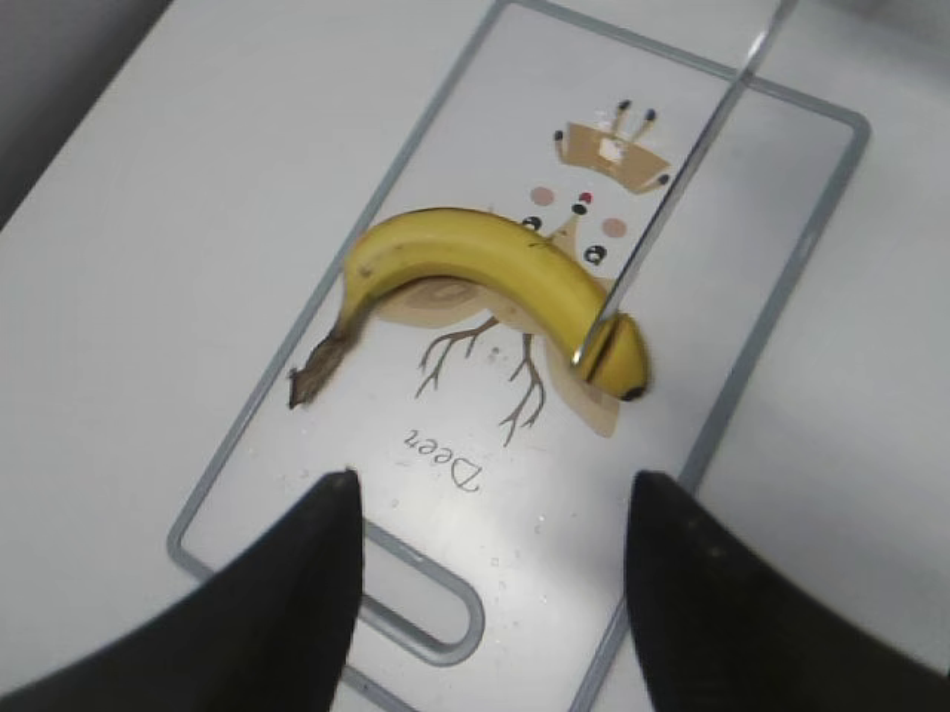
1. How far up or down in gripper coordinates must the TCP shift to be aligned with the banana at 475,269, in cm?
down 2.4 centimeters
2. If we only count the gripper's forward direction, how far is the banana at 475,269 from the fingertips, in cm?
24.7 centimeters
